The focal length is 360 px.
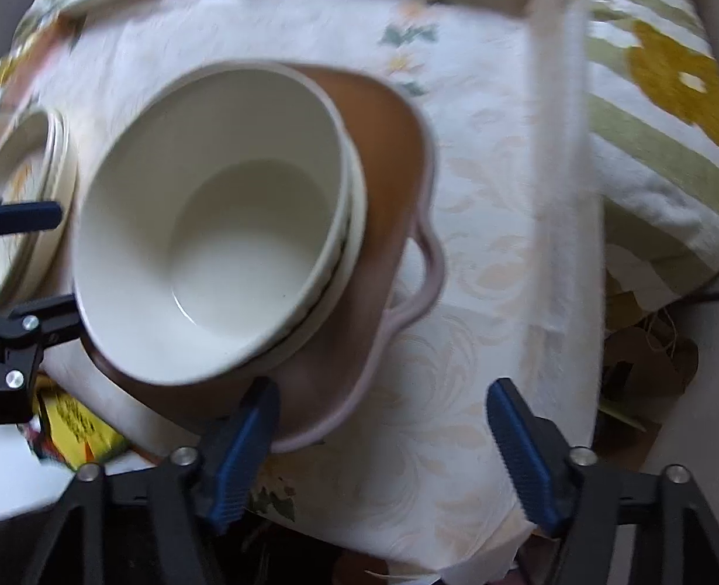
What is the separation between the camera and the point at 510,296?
164 mm

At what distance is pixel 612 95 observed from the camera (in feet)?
1.149

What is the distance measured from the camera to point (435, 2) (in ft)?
0.639

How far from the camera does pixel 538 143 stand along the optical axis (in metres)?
0.170

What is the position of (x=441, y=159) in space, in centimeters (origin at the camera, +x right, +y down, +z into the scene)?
(4.3, -7.2, 18.0)

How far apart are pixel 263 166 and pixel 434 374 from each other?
12.0 cm

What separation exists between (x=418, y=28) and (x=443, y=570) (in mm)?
329

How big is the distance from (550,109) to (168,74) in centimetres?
27.6

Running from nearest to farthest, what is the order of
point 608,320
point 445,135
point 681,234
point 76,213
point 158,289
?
1. point 158,289
2. point 445,135
3. point 76,213
4. point 681,234
5. point 608,320

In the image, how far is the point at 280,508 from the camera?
0.164 m

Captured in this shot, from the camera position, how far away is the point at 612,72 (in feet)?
1.158

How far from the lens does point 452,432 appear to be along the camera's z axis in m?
0.159

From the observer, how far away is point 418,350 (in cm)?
16.8

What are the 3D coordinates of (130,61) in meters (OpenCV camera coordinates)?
(-0.216, -0.211, 0.228)

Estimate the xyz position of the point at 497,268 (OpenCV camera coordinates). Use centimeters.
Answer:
(6.8, -1.2, 16.7)

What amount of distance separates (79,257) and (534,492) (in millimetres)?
159

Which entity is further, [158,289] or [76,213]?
[76,213]

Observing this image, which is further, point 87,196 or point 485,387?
point 485,387

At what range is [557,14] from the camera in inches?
5.78

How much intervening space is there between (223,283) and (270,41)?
192mm

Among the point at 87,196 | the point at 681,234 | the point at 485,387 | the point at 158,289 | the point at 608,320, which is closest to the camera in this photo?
the point at 87,196

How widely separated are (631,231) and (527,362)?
1.289 ft

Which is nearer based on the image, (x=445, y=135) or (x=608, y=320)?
(x=445, y=135)
